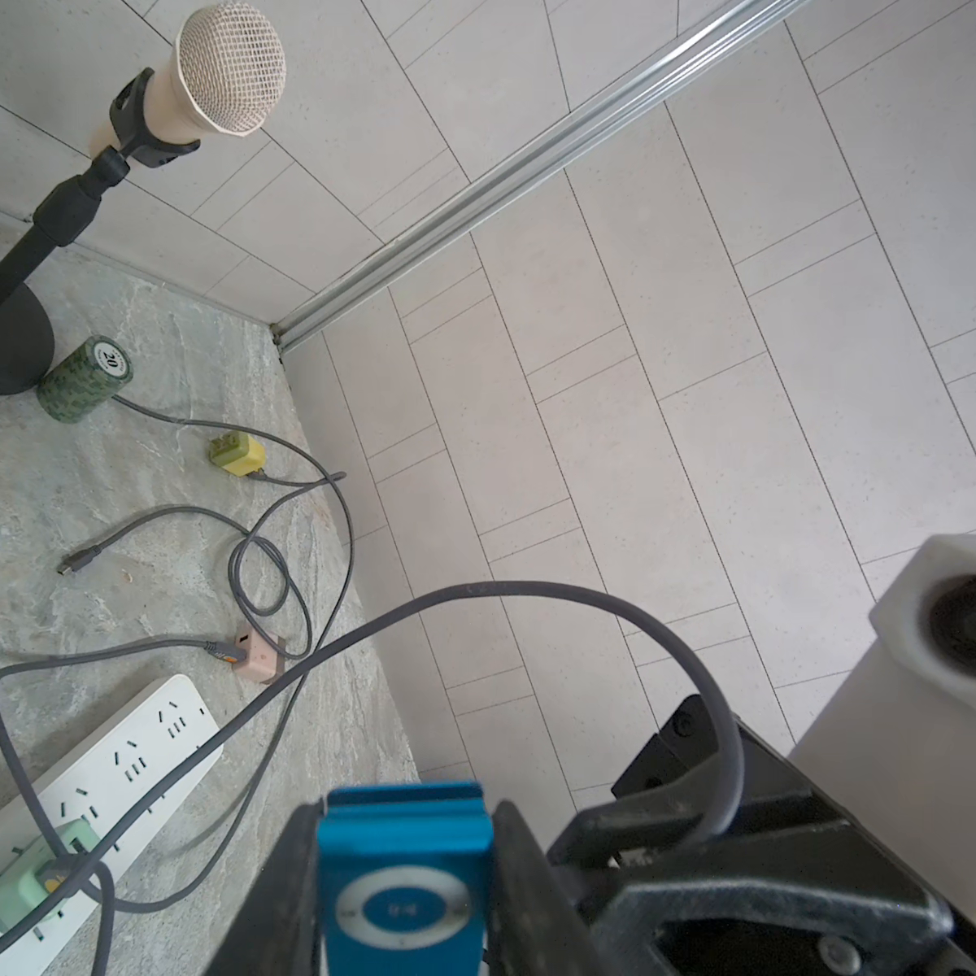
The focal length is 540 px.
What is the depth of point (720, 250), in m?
0.605
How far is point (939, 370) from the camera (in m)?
0.539
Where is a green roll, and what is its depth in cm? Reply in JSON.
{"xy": [90, 374], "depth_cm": 40.4}
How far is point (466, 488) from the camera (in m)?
0.733
